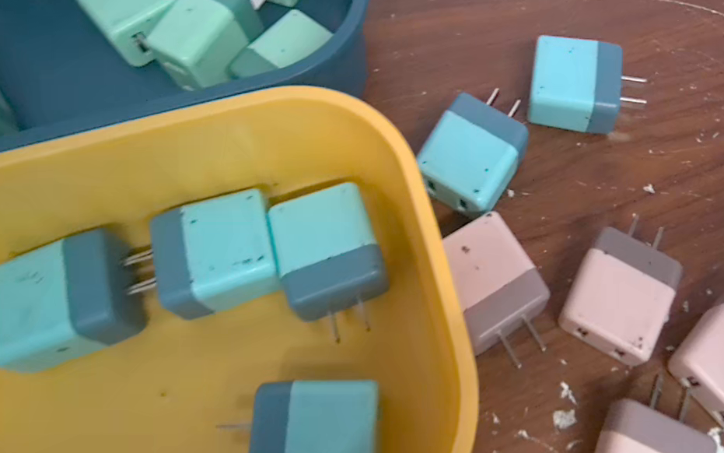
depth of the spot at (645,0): 11.1in
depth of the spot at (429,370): 8.9in
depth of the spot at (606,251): 8.3in
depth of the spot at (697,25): 10.6in
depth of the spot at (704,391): 7.6in
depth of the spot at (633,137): 10.0in
